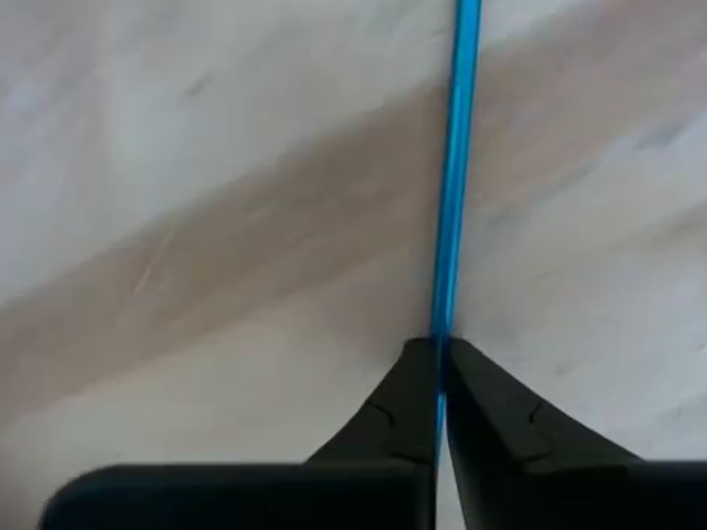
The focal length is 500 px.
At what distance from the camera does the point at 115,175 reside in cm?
8.8

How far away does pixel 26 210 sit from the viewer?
90 mm

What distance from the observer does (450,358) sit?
0.092 metres

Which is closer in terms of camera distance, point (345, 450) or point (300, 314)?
point (345, 450)

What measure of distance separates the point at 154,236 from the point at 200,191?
0.040ft

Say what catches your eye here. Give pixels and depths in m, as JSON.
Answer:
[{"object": "thin blue brush", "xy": [459, 142], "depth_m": 0.083}]

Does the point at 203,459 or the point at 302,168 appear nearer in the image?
the point at 302,168

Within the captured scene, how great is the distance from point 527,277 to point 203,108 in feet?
0.214

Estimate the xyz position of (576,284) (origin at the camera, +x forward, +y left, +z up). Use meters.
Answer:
(0.092, -0.043, -0.004)

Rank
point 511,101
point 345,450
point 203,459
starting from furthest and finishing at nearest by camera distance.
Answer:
1. point 203,459
2. point 511,101
3. point 345,450

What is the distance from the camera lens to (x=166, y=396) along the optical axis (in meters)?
0.102

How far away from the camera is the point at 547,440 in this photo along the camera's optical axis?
0.060m

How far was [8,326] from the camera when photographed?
0.321 ft

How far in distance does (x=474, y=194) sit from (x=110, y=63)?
0.064 m

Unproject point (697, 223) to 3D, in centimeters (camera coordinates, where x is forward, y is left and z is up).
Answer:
(8.8, -6.5, 0.8)

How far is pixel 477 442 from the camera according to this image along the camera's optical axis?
0.072m

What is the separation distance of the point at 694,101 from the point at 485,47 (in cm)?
3.8

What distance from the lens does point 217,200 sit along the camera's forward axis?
0.089 meters
